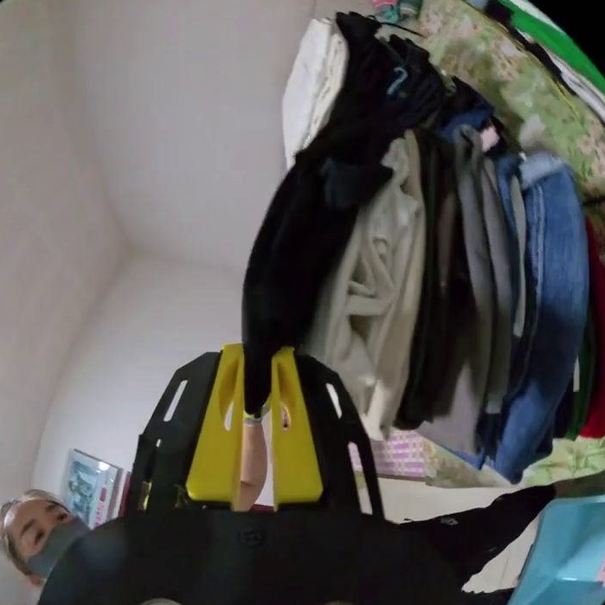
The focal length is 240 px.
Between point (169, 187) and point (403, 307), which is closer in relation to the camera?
point (403, 307)

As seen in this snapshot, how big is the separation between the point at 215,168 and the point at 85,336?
6.401 ft

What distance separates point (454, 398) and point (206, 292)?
2.369 m

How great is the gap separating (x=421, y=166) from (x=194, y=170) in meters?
1.756

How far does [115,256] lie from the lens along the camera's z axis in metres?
2.009

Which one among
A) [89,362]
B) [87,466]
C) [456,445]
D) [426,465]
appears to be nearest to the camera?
[456,445]

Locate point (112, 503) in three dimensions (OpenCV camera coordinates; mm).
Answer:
(-1459, 1548, 1077)

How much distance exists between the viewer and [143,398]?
1.617 metres

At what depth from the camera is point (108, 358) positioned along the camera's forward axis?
66.84 inches

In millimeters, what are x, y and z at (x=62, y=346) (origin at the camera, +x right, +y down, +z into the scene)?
(-2172, 312, 1498)

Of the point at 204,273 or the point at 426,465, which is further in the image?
the point at 204,273

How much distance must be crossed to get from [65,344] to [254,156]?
2266 millimetres

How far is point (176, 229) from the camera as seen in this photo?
6.517 feet

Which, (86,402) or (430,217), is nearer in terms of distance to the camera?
(430,217)

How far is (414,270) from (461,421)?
0.286ft

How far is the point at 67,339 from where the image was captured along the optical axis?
1.553m

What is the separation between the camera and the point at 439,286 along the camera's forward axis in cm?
12.9

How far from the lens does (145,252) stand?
7.413 feet

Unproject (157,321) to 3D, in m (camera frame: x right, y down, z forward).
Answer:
(-1.334, 0.141, 1.988)

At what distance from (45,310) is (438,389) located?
236.2 cm

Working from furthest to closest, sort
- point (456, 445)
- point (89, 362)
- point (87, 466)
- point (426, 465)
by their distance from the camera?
point (89, 362), point (87, 466), point (426, 465), point (456, 445)

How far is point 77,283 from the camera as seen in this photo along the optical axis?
156.2 centimetres

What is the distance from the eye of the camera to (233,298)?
7.470 feet
